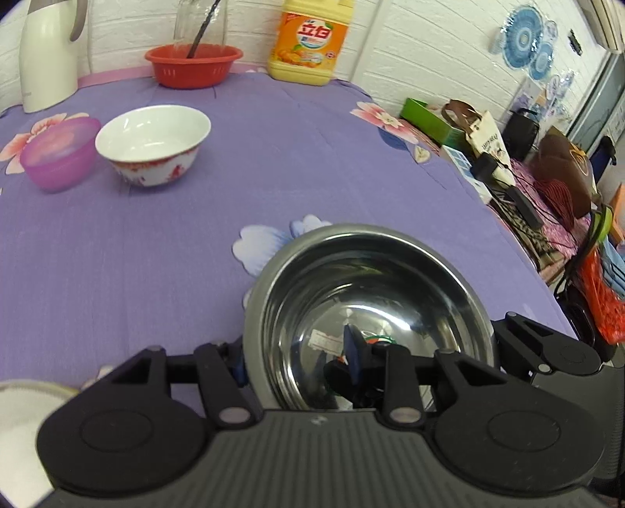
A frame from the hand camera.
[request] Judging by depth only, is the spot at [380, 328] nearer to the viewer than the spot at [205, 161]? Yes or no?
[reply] Yes.
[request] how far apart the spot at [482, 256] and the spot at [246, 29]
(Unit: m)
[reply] 0.639
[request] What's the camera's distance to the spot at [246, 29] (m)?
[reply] 0.477
